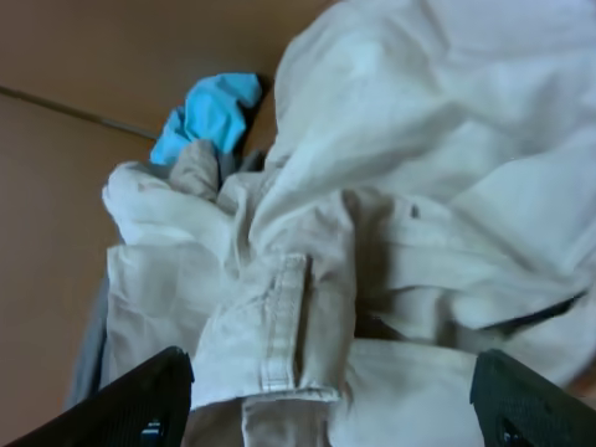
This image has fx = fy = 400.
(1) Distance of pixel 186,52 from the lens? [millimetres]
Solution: I'd say 486 mm.
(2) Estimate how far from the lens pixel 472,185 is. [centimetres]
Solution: Looks like 19.3 cm.
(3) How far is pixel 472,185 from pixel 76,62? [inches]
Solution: About 23.1 in apart.
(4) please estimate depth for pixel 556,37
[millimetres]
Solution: Estimated at 180 mm.
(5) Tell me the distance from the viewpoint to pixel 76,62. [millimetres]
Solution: About 579 mm from the camera.
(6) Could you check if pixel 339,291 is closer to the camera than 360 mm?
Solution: yes
